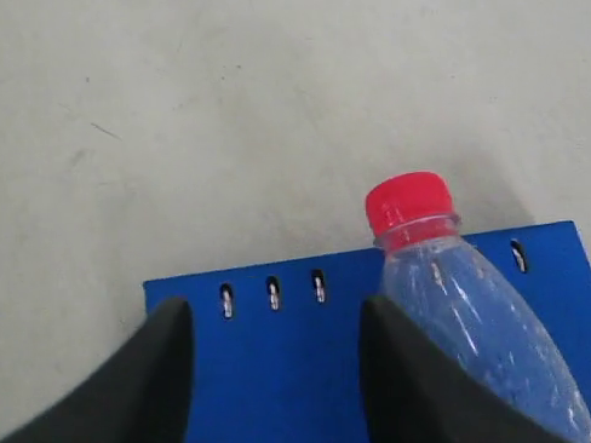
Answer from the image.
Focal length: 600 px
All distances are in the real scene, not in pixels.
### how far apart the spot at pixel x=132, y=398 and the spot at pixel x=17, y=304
197 millimetres

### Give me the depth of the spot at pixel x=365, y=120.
325 millimetres

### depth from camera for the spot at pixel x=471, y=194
311 millimetres

